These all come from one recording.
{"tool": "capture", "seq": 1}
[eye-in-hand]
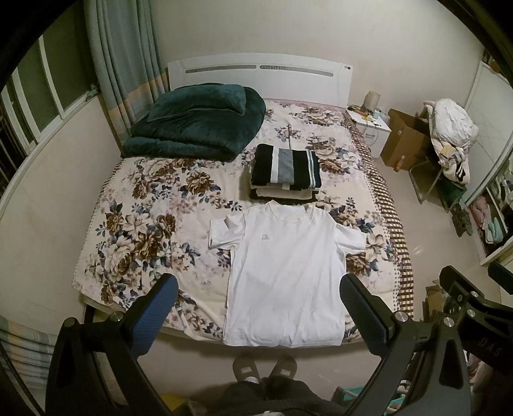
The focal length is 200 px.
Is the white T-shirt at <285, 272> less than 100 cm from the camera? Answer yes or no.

yes

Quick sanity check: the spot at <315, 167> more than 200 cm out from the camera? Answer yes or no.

no

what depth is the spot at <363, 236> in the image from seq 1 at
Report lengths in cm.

79.0 cm

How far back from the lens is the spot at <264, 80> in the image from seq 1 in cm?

149.4 cm

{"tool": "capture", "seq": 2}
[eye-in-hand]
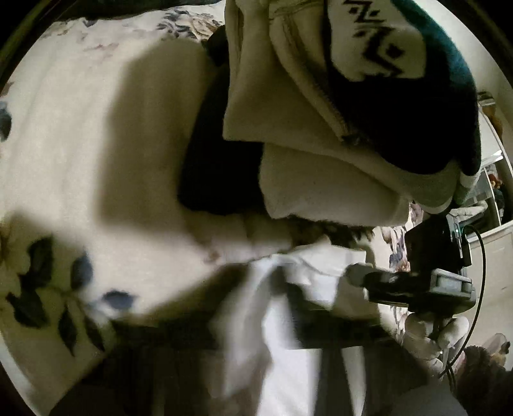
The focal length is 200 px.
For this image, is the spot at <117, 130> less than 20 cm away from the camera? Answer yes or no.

yes

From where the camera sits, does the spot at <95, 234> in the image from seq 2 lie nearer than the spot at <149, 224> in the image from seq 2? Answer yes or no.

yes

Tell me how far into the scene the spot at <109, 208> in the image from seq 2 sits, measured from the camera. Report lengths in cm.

9.0 cm

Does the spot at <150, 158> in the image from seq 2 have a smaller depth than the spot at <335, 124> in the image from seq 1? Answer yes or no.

yes

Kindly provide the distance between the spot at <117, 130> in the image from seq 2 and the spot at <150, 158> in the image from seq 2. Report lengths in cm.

3.8 cm

